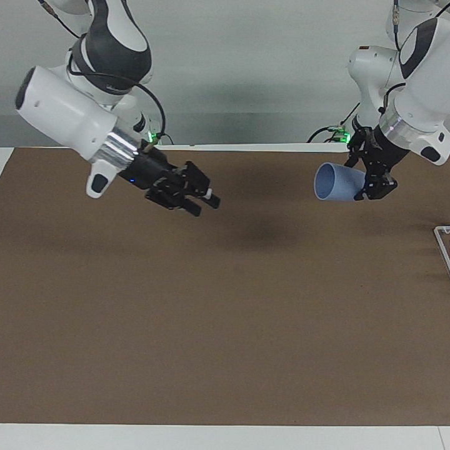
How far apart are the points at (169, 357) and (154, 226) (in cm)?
36.7
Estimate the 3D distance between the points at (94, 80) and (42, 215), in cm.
62.9
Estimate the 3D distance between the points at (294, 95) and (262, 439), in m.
1.501
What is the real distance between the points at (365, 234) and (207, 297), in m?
0.465
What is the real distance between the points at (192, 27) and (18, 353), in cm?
131.2
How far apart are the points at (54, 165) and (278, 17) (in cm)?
101.9
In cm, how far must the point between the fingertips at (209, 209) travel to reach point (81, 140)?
25.7
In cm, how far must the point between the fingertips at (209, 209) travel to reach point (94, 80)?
29.0
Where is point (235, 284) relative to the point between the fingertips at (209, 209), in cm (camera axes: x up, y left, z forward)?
-17.9, -4.5, 23.0
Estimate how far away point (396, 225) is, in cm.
107.3
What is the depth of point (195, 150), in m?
1.241
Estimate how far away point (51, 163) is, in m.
1.196
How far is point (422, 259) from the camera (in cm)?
101.3
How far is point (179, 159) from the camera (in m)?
1.217
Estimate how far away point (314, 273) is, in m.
0.989
